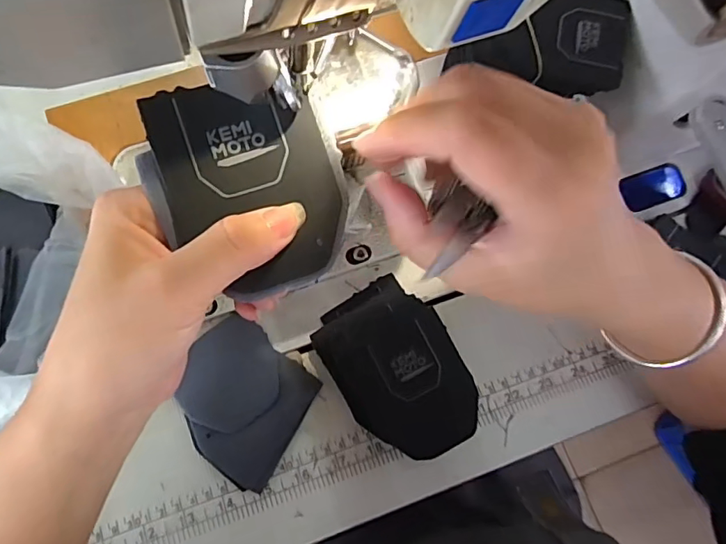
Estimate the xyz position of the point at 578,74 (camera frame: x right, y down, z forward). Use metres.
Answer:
(0.140, -0.129, 0.347)

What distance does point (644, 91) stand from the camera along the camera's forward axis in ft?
1.201

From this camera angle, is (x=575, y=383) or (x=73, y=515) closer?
(x=73, y=515)

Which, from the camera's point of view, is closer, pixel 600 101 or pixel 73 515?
pixel 73 515

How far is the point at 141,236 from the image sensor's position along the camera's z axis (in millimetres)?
180

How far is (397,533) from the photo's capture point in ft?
1.434

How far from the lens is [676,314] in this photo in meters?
0.235

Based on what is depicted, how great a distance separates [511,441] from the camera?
0.352m

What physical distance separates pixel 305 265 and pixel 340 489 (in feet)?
0.649

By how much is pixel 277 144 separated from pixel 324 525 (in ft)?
0.808

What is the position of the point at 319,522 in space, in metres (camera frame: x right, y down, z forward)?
(-0.028, 0.159, 0.326)

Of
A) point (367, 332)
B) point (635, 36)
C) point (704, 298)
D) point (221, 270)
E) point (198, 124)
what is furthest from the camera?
point (635, 36)

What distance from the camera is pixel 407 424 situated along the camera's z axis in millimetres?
309

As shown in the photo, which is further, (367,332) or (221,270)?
(367,332)

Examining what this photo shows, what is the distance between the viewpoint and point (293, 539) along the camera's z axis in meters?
0.322

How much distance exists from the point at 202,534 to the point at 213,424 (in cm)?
6.6

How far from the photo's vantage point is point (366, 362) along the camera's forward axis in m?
0.316

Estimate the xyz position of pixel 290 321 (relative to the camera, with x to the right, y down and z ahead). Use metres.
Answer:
(-0.051, 0.035, 0.359)

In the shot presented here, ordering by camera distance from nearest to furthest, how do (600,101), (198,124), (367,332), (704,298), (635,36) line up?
(198,124)
(704,298)
(367,332)
(635,36)
(600,101)

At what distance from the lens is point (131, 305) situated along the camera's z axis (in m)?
0.162

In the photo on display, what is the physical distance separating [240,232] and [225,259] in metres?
0.010

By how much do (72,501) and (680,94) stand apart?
41.1 centimetres

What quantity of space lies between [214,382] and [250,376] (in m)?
0.024
